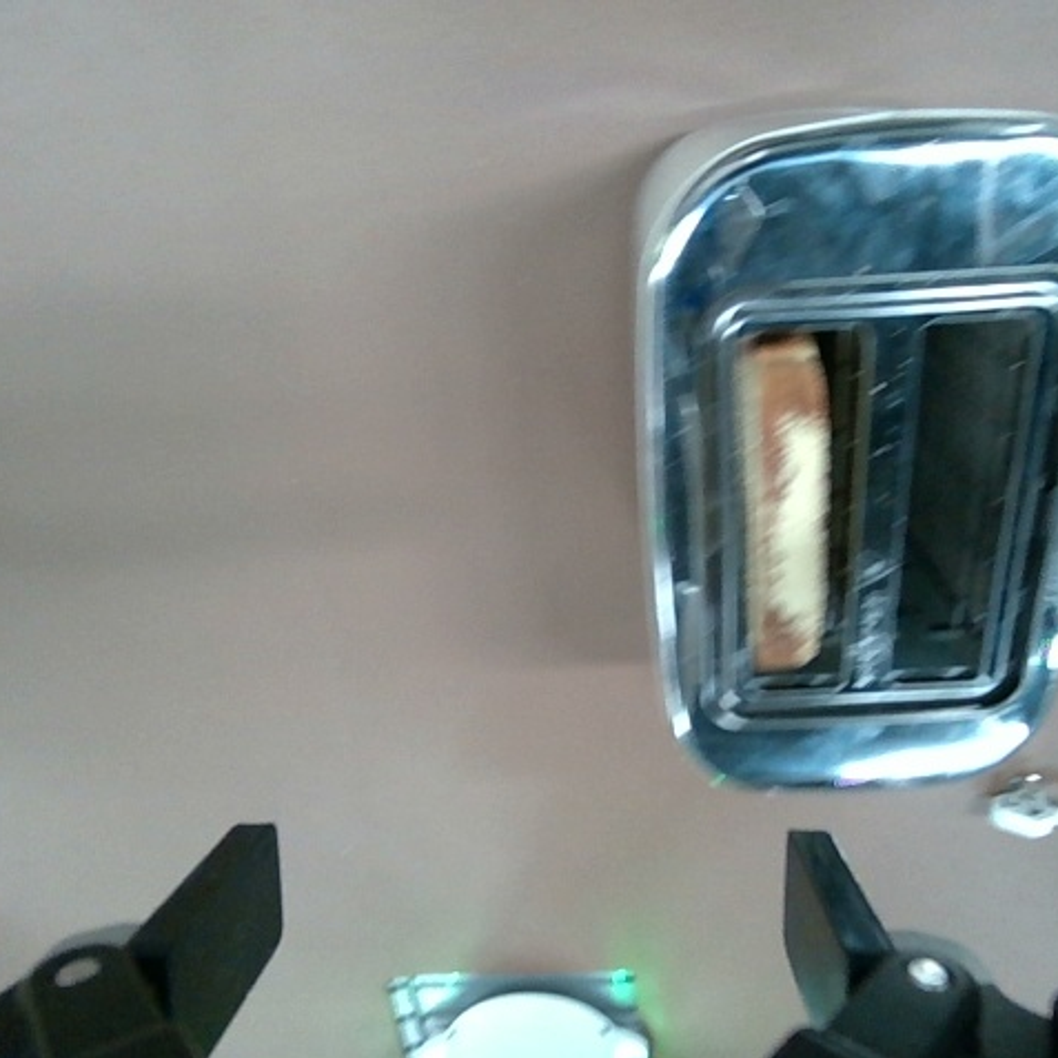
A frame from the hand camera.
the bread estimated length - 10.5 cm.
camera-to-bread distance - 25.1 cm.
